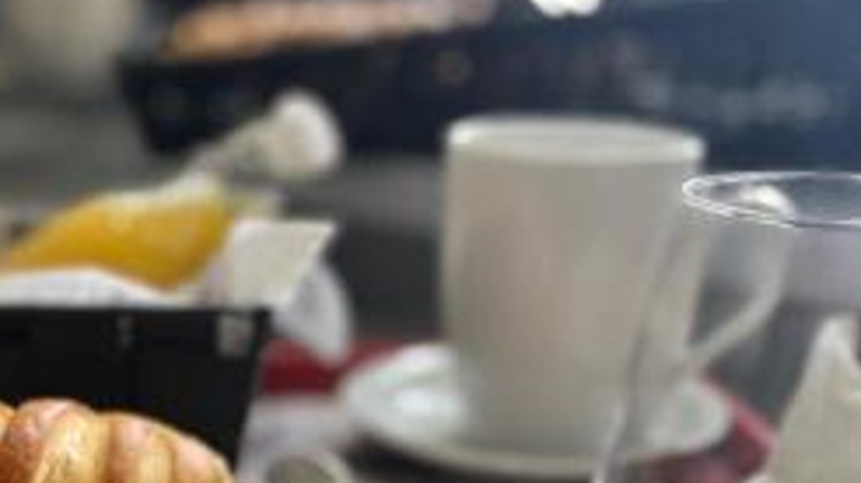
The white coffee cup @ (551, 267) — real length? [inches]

around 3.8in

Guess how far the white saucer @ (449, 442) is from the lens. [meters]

around 0.581m

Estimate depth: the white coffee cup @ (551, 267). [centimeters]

around 55.3cm

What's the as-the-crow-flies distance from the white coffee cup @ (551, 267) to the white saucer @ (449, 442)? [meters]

around 0.061m

